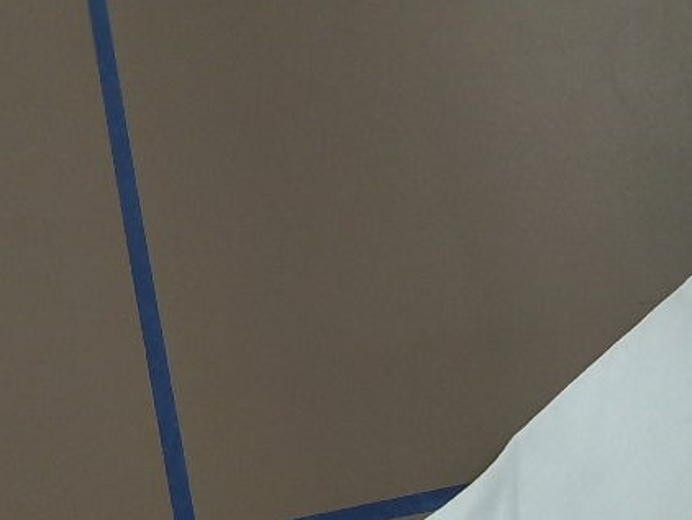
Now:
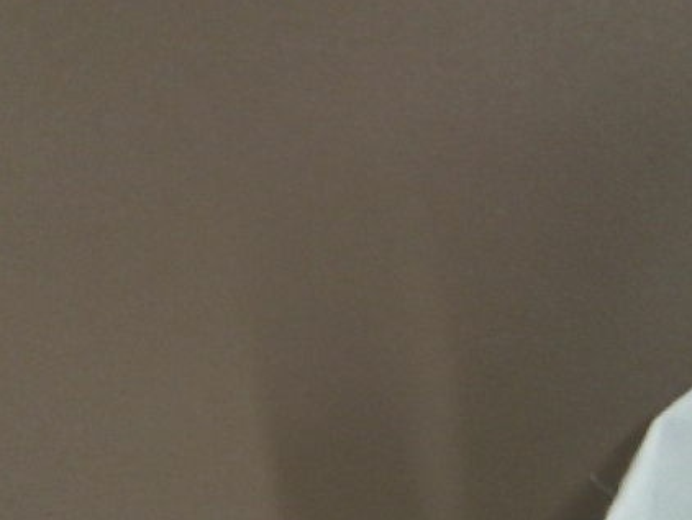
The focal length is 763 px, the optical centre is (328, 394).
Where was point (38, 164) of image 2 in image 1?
[272, 359]
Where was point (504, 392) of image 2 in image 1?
[444, 430]
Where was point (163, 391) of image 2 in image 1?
[317, 435]
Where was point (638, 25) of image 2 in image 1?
[476, 300]
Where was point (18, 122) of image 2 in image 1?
[265, 345]
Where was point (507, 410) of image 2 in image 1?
[446, 437]
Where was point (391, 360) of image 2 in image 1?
[400, 420]
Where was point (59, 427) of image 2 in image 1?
[280, 450]
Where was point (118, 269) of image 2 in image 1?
[300, 393]
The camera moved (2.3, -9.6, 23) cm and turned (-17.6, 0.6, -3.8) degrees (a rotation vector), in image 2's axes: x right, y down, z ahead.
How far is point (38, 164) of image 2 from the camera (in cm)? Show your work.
Same point in image 1: (272, 359)
Lens distortion: small
Corrected for the turn = (272, 359) rotated by (17.6, -0.6, 3.8) degrees = (271, 109)
Parallax in x = 271 - 38 = 233 px
Pixels from centre = 271 - 328 = -57 px
Depth = (focal length * move right - pixels from centre * move ahead) / parallax = (763 * 2.3 - (-57) * 23) / 233 = (1754.9 - (-1311)) / 233 = 3065.9 / 233 = 13.2 cm
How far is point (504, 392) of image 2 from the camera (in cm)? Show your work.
Same point in image 1: (444, 430)
Lens distortion: small
Corrected for the turn = (444, 430) rotated by (17.6, -0.6, 3.8) degrees = (445, 199)
Parallax in y = 199 - 392 = -193 px
Pixels from centre = 199 - 394 = -195 px
Depth = (focal length * move down - pixels from centre * move ahead) / parallax = (763 * (-9.6) - (-195) * 23) / (-193) = (-7324.8 - (-4485)) / (-193) = -2839.8 / (-193) = 14.7 cm
